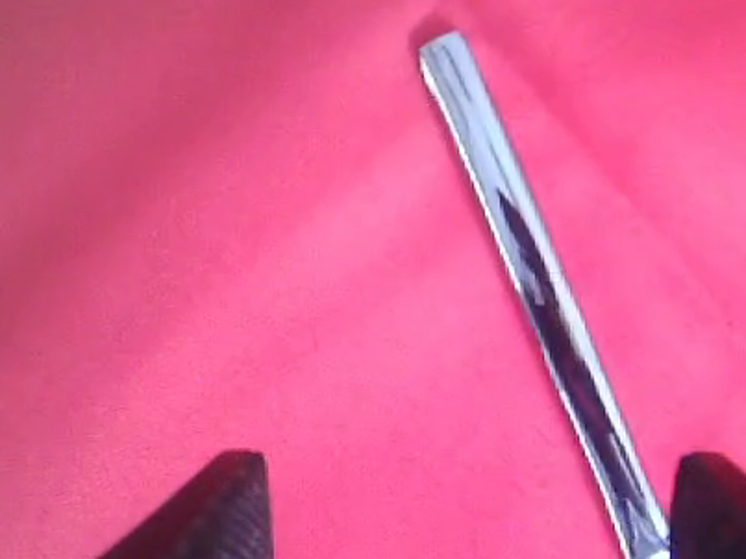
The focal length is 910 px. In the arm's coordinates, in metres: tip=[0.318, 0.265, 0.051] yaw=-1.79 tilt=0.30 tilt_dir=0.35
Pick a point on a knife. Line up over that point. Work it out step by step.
Knife: pixel (545, 321)
Going straight down, the gripper lands at: (510, 390)
Gap right in the image ≈ 0.006 m
Gap up in the image ≈ 0.015 m
Image right, in the arm's axes = (cos(yaw), sin(yaw)) = (cos(-1.79), sin(-1.79)) = (-0.217, -0.976)
Image up, in the arm's axes = (-sin(yaw), cos(yaw)) = (0.976, -0.217)
Move = gap right × image right + gap up × image up = 0.006 × (-0.217, -0.976) + 0.015 × (0.976, -0.217) = (0.013, -0.009) m
New position = tip + move = (0.318, 0.265) + (0.013, -0.009) = (0.331, 0.256) m
Distance to move = √(0.013² + (-0.009)²) = 0.016 m
Lined up to begin with (within 0.02 m)? 0.016 < 0.02, so yes
